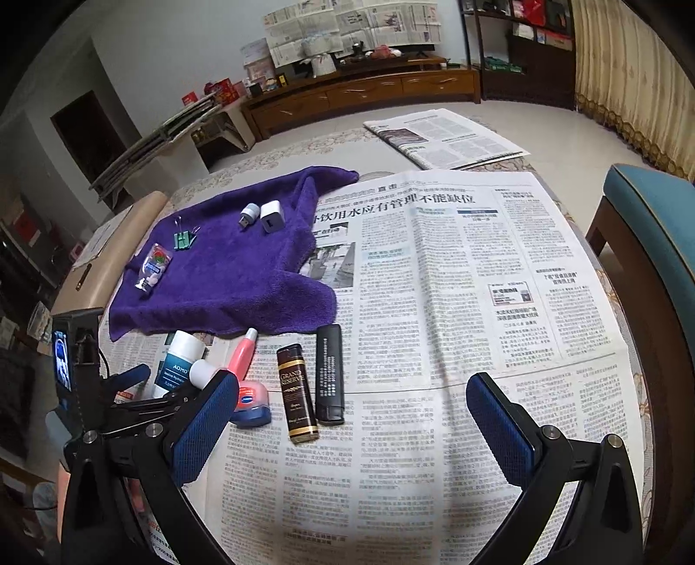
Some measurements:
depth of the surface at (327, 303)
Answer:
About 225 mm.
depth of the brown box at (296, 391)
Answer:
About 187 mm.
depth of the surface at (219, 160)
Answer:
About 1847 mm.
